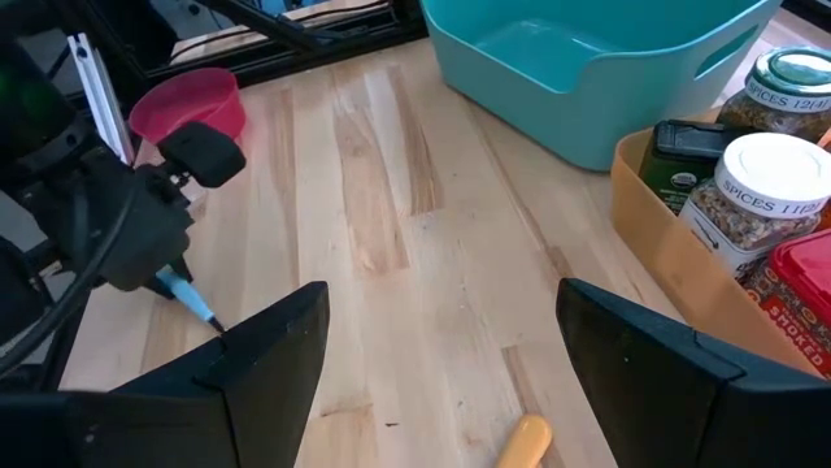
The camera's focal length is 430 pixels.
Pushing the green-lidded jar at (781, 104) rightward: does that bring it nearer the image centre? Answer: no
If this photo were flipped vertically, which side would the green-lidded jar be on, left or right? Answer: right
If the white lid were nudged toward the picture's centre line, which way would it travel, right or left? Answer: left
